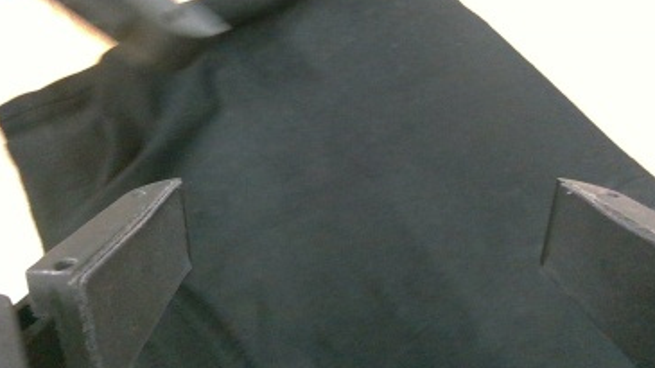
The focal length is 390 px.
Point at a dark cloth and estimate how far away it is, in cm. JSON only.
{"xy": [370, 140], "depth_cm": 17.9}
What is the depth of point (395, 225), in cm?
16.1
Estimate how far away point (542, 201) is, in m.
0.165
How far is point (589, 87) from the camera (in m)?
0.198
